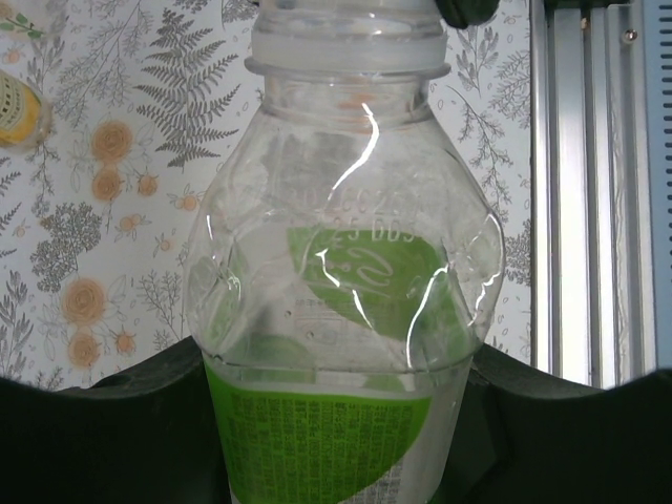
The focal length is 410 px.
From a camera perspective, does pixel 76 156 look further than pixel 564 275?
Yes

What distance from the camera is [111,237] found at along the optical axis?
36.4 cm

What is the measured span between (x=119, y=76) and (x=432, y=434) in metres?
0.428

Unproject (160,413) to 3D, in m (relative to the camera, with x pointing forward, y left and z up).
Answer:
(0.063, 0.026, -0.025)

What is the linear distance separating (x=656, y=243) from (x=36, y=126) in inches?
21.25

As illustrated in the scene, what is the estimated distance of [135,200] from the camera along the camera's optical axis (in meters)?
0.366

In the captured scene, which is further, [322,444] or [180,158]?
[180,158]

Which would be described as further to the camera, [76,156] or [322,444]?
[76,156]

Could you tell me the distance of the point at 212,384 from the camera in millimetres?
76

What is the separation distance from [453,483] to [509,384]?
3.0cm

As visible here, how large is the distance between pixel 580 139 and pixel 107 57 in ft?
1.417

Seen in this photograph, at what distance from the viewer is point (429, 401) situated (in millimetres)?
67

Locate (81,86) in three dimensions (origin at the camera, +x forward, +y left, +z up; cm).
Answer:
(38.5, 23.7, 15.7)

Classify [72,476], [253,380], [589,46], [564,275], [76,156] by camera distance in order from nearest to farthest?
[72,476], [253,380], [564,275], [589,46], [76,156]

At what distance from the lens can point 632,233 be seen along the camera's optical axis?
1.069 ft

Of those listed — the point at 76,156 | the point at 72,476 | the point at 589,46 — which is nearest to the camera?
the point at 72,476

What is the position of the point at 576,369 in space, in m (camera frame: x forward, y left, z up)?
(0.318, -0.191, -0.091)

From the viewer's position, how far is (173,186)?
36.5 cm

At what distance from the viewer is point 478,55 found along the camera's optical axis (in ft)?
1.163

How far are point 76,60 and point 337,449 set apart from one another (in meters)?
0.458

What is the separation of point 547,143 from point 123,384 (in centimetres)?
36.5

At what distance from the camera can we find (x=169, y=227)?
0.360 m

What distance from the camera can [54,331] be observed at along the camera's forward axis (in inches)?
14.10
